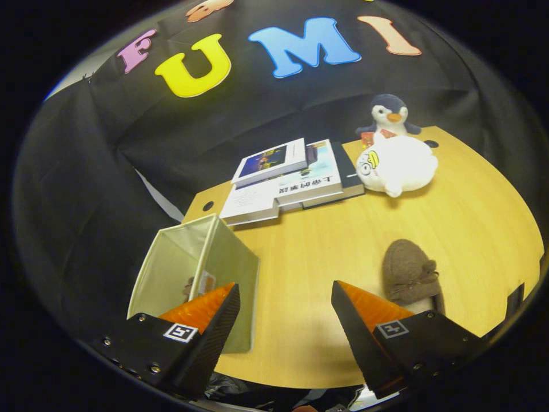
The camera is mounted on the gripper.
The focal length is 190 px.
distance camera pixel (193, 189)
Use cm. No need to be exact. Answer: In this image, the depth of pixel (193, 189) is roughly 97 centimetres.
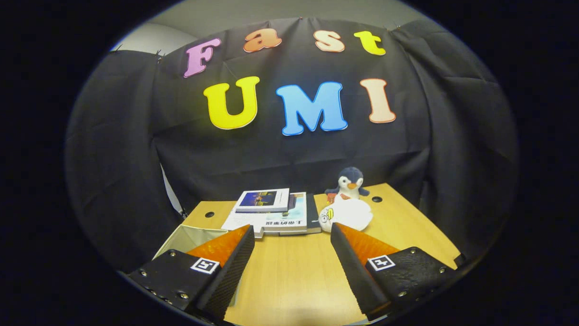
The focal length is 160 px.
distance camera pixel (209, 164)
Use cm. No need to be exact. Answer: In this image, the depth of pixel (209, 164) is roughly 88 centimetres.
